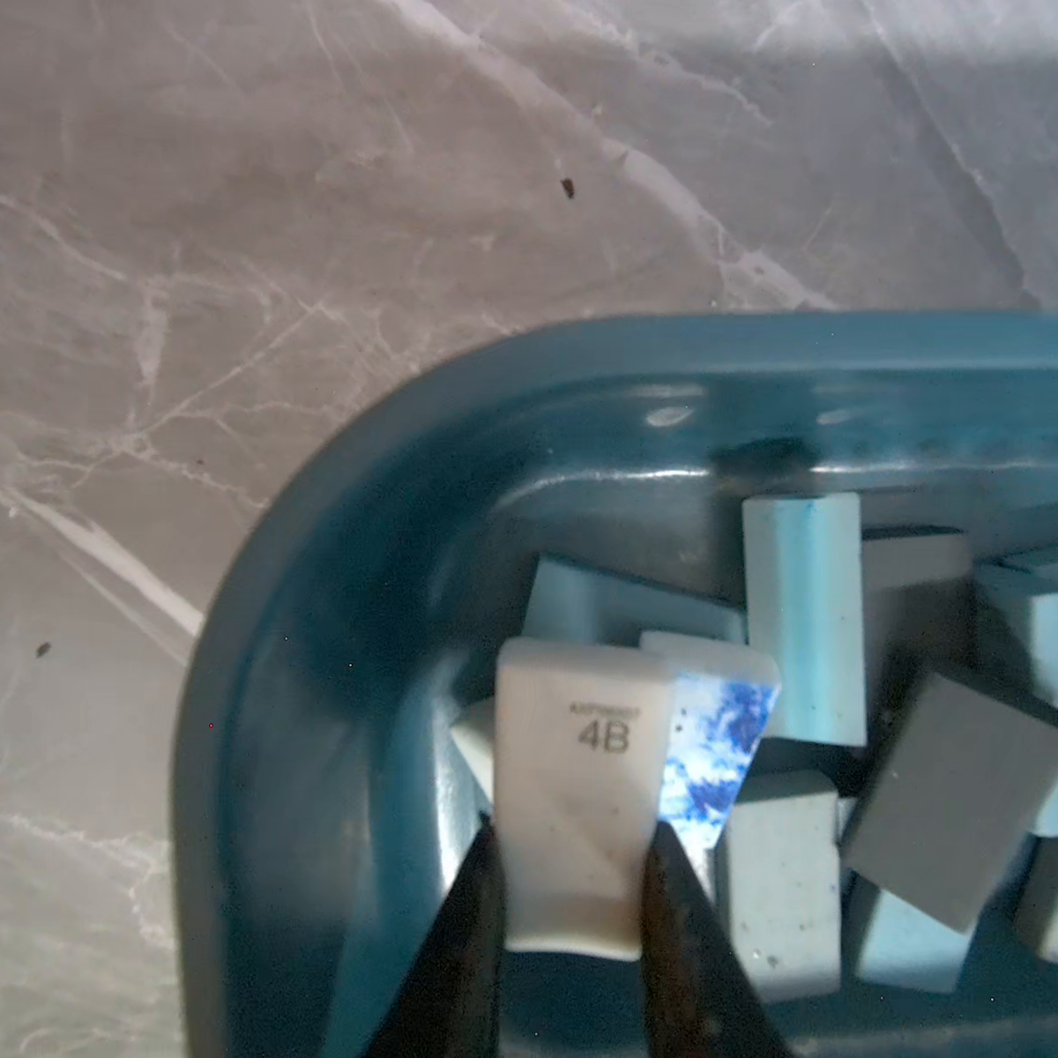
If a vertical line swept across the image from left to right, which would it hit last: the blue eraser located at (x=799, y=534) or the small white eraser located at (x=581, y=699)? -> The blue eraser.
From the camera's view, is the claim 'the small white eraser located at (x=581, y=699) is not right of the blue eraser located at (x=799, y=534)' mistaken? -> No.
